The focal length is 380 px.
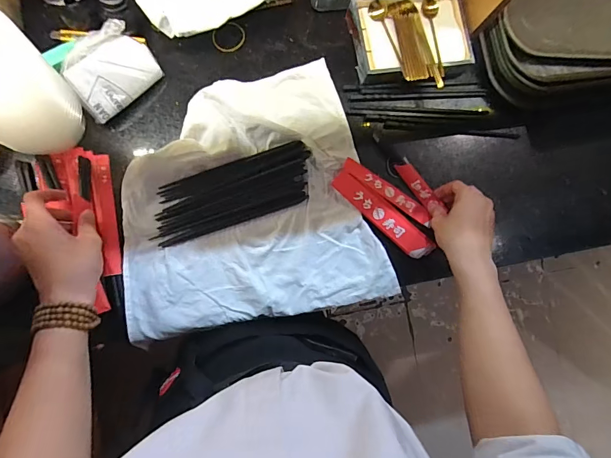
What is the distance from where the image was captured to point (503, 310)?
0.428 metres

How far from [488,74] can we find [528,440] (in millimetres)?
533

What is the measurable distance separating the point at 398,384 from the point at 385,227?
107.1 centimetres

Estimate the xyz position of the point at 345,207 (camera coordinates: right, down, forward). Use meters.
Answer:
(0.061, -0.032, 0.571)

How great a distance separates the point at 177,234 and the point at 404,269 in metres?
0.339

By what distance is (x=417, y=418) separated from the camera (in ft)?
4.560

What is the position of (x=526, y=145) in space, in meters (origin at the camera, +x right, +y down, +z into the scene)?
(0.371, -0.139, 0.631)

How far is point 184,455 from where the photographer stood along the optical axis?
27.9 centimetres

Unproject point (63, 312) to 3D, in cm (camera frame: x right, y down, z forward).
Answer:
(-24.9, 8.7, 38.9)

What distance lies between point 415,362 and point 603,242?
950mm

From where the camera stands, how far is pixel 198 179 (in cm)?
54.6

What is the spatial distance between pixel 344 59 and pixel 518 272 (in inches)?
49.80

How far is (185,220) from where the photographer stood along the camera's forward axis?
0.537 meters

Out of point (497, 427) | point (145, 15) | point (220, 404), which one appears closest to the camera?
point (220, 404)

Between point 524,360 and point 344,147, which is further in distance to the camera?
point 344,147

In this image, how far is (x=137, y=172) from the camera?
0.516 metres

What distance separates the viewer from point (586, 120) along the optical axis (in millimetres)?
625

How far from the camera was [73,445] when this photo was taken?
0.364 m

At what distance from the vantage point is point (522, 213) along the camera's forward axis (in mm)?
617

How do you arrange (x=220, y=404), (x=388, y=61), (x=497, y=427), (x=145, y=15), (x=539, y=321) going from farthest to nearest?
(x=539, y=321) → (x=388, y=61) → (x=145, y=15) → (x=497, y=427) → (x=220, y=404)

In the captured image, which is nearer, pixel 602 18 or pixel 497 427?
pixel 497 427

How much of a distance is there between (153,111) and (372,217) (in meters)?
0.354
